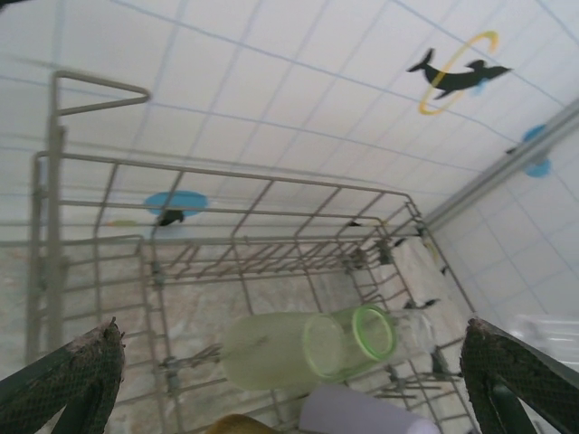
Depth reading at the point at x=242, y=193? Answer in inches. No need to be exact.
Approx. 21 inches
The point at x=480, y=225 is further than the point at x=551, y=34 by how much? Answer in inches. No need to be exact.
Approx. 13 inches
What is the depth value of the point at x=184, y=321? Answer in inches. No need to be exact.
Approx. 17 inches
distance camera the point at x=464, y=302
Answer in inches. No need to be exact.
Approx. 30 inches
